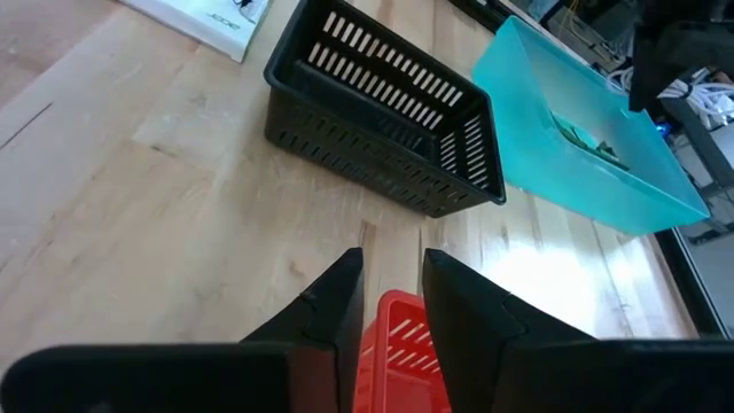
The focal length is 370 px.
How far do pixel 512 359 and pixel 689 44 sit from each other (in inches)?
13.10

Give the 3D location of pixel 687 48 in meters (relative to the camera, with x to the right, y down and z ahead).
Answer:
(0.239, -0.115, 0.274)

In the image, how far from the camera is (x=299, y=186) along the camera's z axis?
0.729ft

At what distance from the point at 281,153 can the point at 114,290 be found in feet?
0.375

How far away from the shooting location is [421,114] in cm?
30.1

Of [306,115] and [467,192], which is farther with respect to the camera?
[467,192]

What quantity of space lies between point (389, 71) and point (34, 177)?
217 mm

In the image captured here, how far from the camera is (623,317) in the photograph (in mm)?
334

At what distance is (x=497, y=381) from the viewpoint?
2.61 inches

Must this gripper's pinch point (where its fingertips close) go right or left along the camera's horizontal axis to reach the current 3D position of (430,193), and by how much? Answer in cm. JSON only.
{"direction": "right", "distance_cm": 3.0}

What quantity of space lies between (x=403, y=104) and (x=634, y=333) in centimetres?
28.9

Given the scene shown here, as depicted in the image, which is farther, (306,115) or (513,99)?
(513,99)

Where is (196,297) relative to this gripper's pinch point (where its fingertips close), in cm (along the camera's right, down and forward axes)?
(-8.4, 2.3, 5.4)

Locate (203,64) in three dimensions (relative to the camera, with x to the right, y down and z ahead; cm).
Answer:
(-10.0, -8.7, 23.1)

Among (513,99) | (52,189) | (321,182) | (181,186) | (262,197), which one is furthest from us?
(513,99)

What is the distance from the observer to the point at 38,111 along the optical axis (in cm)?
16.8

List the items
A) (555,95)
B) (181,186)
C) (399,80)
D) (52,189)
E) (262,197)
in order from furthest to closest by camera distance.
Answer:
1. (555,95)
2. (399,80)
3. (262,197)
4. (181,186)
5. (52,189)

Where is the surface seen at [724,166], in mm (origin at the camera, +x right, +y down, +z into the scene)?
(2601, -269, 2673)

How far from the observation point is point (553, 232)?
34.4cm

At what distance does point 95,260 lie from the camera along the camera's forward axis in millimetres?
150

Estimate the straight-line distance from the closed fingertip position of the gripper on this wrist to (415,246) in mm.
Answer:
139

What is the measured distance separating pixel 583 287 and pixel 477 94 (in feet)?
0.631

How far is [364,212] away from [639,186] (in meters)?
0.277

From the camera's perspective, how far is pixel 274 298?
181mm

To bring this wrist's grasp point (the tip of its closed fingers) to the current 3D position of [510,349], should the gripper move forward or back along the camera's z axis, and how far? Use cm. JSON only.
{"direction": "back", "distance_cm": 4.8}

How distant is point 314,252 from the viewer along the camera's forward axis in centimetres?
20.5

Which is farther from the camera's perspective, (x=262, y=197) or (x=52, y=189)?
(x=262, y=197)
